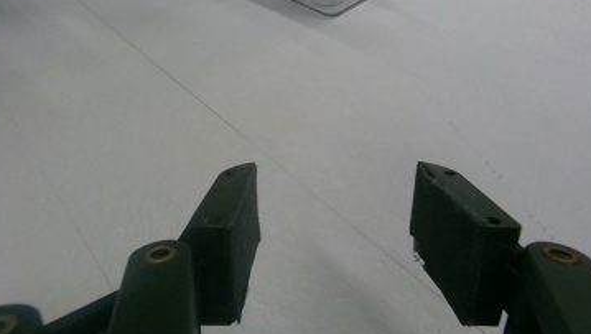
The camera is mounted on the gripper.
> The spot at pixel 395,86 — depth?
21.9 cm.
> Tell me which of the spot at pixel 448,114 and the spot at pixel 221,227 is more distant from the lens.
The spot at pixel 448,114 is farther.
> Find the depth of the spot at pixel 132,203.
Maybe 17.7 cm.
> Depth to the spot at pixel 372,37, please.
Somewhere near 25.5 cm.
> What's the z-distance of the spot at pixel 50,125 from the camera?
Somewhere near 21.8 cm.
